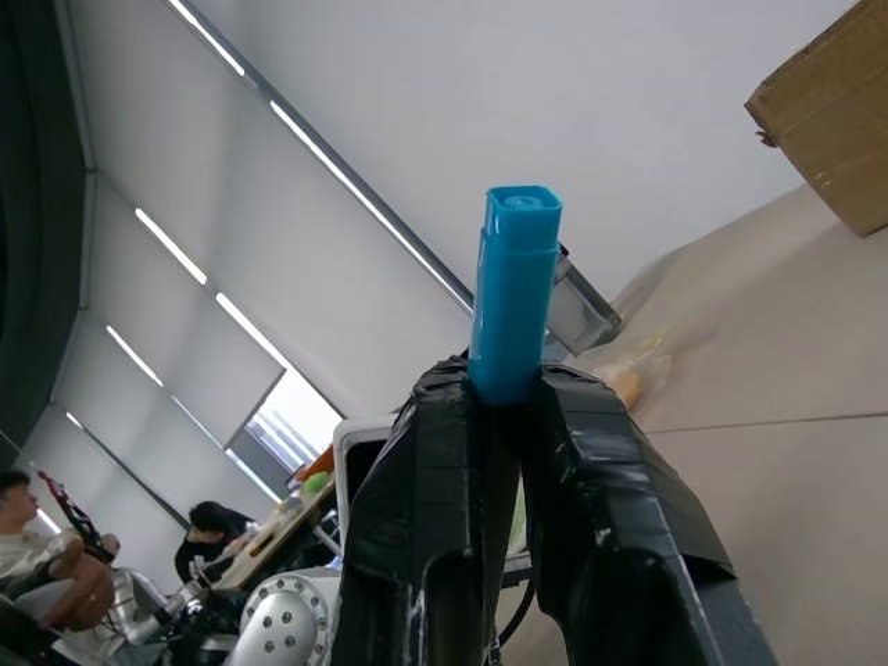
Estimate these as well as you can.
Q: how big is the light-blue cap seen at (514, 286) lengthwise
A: 1.3 inches
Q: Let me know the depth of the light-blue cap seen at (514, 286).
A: 3.0 inches
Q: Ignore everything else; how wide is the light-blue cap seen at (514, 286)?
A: 0.4 inches
